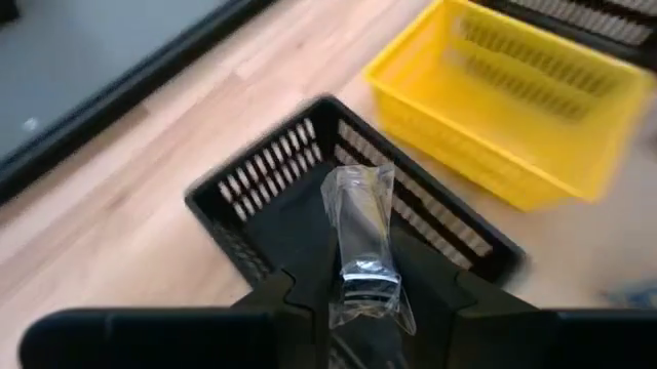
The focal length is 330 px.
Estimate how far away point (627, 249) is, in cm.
21.0
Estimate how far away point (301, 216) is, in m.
0.225
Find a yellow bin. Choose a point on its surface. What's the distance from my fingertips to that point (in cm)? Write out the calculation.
Where the fingertips would meet: pixel (361, 245), depth ~ 11.0 cm
Yellow bin: pixel (507, 100), depth ~ 26.4 cm
Ahead = object depth - fingertip depth = 26.4 - 11.0 = 15.4 cm
Right of the fingertips ~ 13.1 cm
Down from the fingertips ~ -8.9 cm
Total distance = sqrt(ahead**2 + right**2 + down**2) = sqrt(15.4**2 + 13.1**2 + (-8.9)**2) = 22.1 cm
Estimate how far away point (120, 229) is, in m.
0.227
